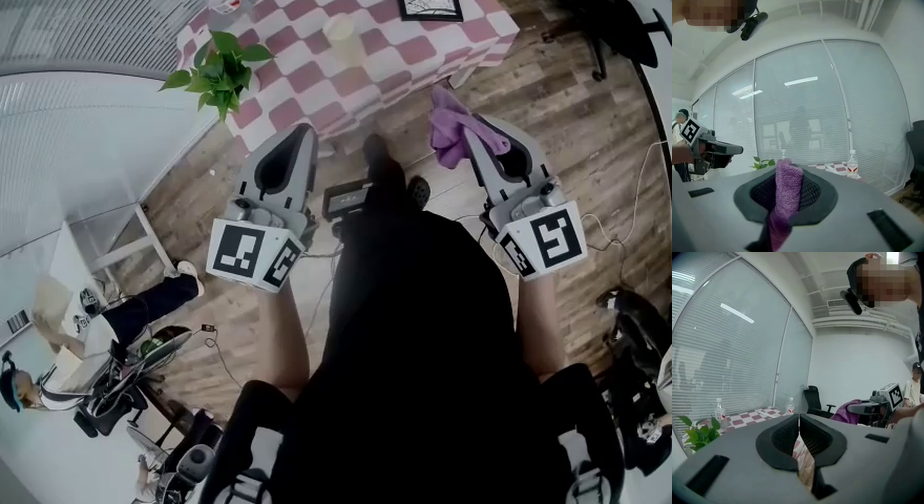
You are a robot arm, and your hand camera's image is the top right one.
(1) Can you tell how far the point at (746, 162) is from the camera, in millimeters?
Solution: 972 mm
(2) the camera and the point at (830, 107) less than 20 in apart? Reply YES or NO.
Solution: NO
